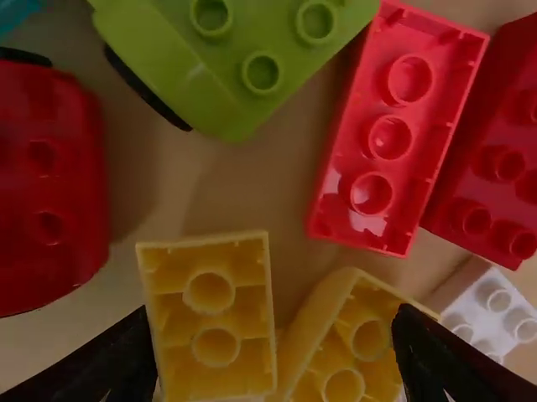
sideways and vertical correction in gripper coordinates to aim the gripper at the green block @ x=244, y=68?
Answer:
To line the gripper up with the green block @ x=244, y=68 in its own frame, it should move 0.7 centimetres left and 6.8 centimetres up.
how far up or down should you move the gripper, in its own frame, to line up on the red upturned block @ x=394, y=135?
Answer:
Go 4.9 centimetres up.
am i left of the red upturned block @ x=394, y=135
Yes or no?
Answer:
yes
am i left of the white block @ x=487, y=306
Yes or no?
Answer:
yes
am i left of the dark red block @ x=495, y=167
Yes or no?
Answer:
yes
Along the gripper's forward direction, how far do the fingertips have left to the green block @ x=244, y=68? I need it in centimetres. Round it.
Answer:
About 1 centimetre along the axis.
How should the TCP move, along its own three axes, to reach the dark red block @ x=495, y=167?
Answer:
It's 5.7 centimetres right, 4.4 centimetres up and 1.1 centimetres forward in the gripper's frame.
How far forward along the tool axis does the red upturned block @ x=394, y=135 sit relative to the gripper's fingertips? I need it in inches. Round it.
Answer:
1 inch more.
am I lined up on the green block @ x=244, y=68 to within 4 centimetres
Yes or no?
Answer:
no
